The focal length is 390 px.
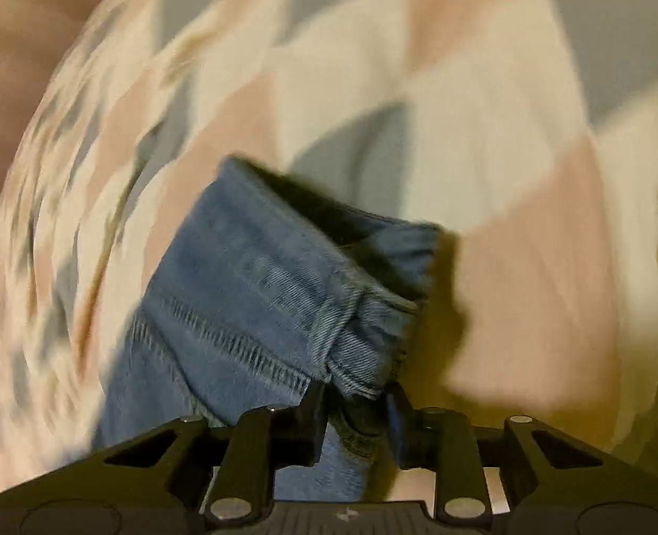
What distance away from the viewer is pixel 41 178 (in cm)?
65.9

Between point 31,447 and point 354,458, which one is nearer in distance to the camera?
point 354,458

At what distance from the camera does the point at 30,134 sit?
2.804ft

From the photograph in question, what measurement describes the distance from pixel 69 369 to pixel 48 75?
1593 mm

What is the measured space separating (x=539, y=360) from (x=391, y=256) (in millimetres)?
79

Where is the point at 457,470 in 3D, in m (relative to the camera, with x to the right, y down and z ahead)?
(0.024, 0.038, 0.065)

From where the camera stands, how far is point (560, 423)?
0.14 meters

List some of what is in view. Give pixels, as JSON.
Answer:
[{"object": "jeans", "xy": [268, 304]}]

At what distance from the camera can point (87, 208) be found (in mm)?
459

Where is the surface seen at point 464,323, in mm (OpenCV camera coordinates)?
(62, 25, 171)

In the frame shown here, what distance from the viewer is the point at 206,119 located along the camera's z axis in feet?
1.13

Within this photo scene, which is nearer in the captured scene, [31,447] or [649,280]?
[649,280]

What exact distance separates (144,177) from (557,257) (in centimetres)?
39.6

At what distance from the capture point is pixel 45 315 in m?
0.48

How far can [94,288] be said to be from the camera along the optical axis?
0.41 meters

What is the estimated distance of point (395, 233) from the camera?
0.553 feet

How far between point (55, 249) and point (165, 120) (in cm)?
29.4

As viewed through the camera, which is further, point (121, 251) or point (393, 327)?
point (121, 251)
